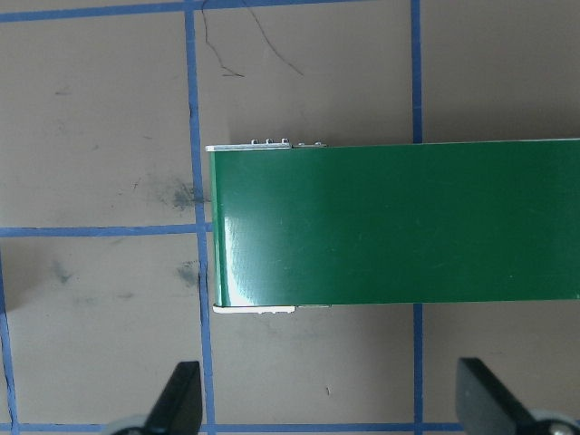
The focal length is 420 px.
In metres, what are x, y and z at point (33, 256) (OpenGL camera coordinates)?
(-0.302, -0.047, -0.486)

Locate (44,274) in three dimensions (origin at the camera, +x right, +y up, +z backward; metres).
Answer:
(-0.290, -0.067, -0.487)

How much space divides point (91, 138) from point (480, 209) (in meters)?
0.42

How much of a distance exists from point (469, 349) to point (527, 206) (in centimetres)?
18.0

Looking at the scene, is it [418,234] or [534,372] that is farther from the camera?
[534,372]

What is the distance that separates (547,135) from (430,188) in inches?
6.51

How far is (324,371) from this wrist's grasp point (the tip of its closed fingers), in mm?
344

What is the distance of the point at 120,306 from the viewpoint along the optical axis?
0.49 meters

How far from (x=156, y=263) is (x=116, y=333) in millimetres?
97

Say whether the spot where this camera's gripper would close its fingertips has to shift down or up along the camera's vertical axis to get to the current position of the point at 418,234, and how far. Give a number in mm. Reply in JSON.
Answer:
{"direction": "up", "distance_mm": 42}

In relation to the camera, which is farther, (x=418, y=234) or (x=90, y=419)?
(x=90, y=419)

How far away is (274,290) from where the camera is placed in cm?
40.4

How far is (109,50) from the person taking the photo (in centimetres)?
46.1

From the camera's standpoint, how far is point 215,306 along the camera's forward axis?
409mm

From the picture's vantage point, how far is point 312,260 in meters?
0.40

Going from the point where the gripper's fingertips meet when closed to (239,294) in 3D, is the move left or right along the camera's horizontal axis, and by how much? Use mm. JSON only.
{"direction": "left", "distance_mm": 64}

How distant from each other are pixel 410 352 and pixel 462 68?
31.9cm

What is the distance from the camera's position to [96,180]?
1.557 ft

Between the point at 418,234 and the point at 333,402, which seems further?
the point at 333,402

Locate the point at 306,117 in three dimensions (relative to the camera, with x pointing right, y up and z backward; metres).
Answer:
(0.014, 0.109, -0.459)

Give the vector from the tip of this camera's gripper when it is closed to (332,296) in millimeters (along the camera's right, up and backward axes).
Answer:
(25, -19, -243)

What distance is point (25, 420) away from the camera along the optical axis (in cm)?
50.4

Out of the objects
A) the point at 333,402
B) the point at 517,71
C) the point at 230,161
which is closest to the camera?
the point at 230,161

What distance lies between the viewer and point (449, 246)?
0.40 metres

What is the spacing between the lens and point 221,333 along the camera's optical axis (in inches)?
19.05

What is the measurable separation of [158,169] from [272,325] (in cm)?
21.9

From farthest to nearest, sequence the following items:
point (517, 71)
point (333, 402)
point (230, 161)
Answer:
point (333, 402)
point (517, 71)
point (230, 161)
